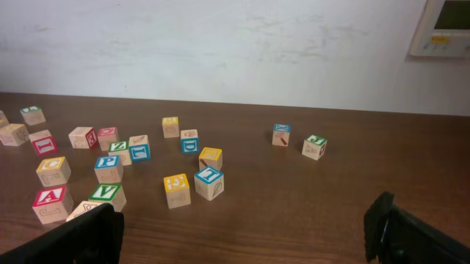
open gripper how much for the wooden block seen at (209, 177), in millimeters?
Approx. 46 mm.
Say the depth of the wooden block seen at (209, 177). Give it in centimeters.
Approx. 33.3 cm.
